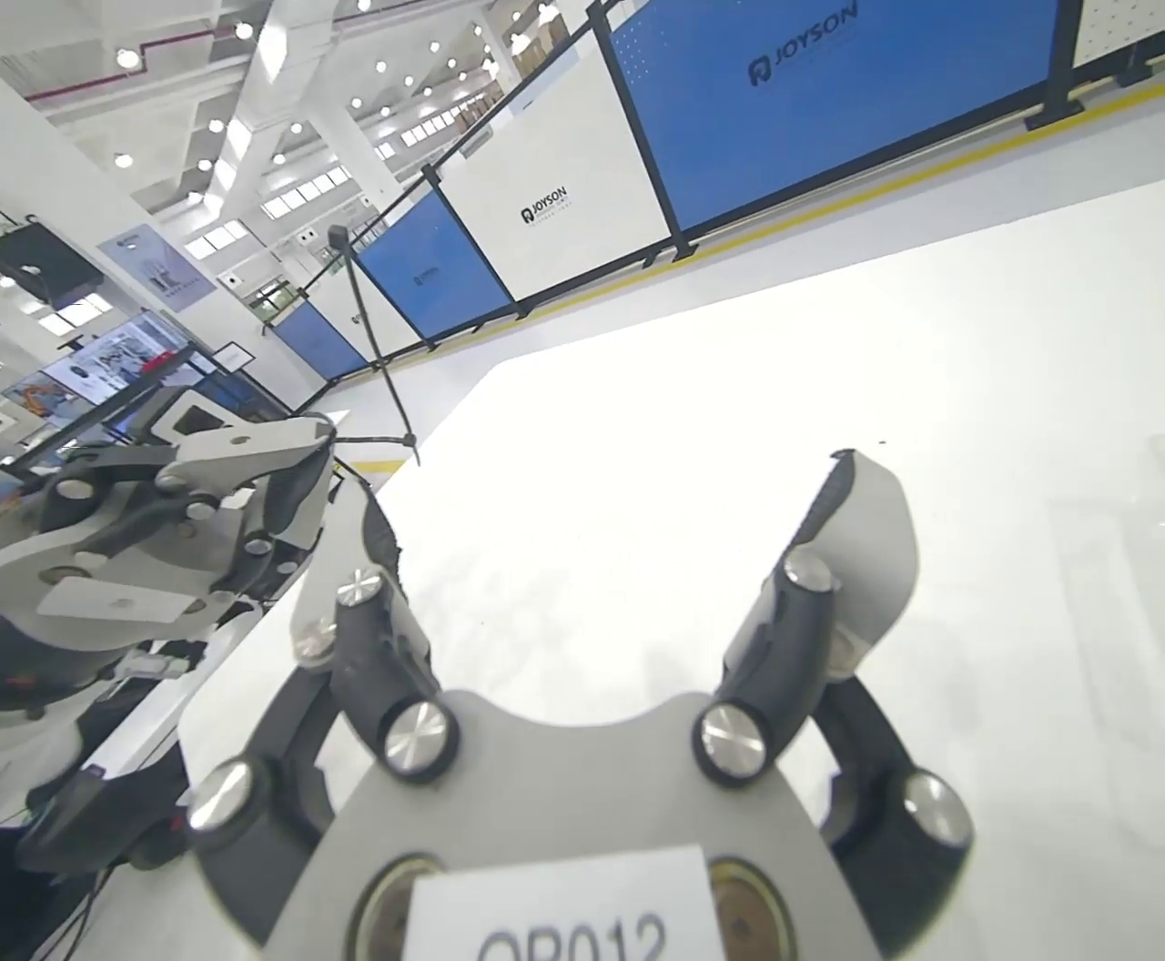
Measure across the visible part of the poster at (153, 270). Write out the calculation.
Real span: about 40.0 cm
Edge pixels: (142, 284), (173, 247)
Span in pixels = sqrt((173 - 142)^2 + (284 - 247)^2) = 48 px
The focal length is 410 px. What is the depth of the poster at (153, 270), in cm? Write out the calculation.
Depth = focal length * real span / span in pixels = 410 * 40.0 / 48 = 341.7 cm
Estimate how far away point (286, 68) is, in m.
4.03
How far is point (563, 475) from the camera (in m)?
0.37
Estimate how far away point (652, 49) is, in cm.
173.1
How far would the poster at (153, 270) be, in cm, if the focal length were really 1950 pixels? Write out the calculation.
Depth = focal length * real span / span in pixels = 1950 * 40.0 / 48 = 1625.0 cm
